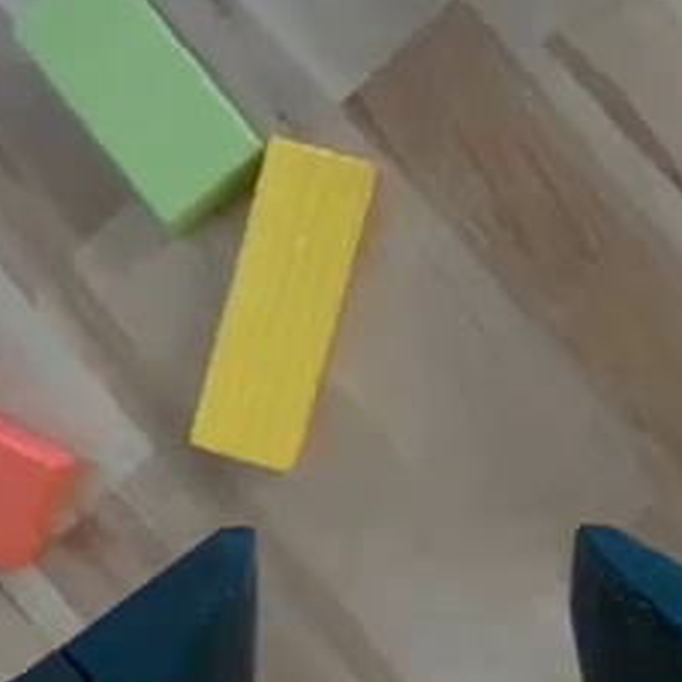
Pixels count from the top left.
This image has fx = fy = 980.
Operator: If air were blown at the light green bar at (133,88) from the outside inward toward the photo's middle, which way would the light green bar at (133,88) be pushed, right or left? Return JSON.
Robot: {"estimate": "right"}
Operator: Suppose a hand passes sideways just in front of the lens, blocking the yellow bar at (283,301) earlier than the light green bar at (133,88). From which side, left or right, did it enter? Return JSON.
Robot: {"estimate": "right"}
